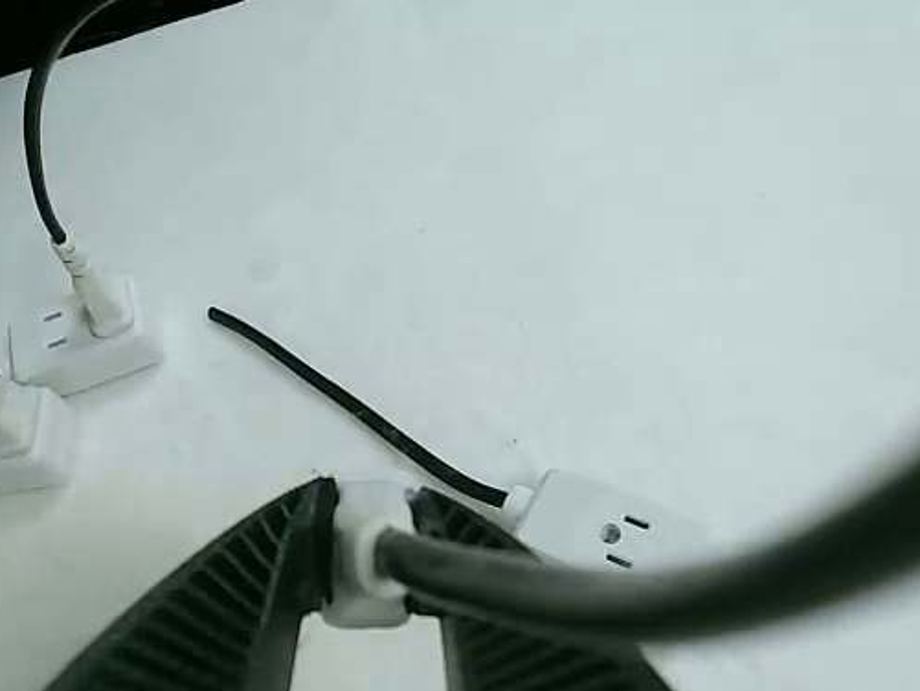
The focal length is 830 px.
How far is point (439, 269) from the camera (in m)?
0.29
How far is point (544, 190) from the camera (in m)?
0.30
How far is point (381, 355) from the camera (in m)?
0.28
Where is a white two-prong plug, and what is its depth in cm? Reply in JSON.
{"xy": [4, 436], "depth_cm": 25.5}
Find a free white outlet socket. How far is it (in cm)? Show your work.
Position in the image: (57, 353)
Edge pixels: (62, 300), (90, 386)
Apparent span = sqrt((90 - 62)^2 + (386 - 300)^2) = 90 px
Actual span: about 3.1 cm
Distance from the camera = focal length * actual span / apparent span = 830 * 3.1 / 90 = 28.6 cm
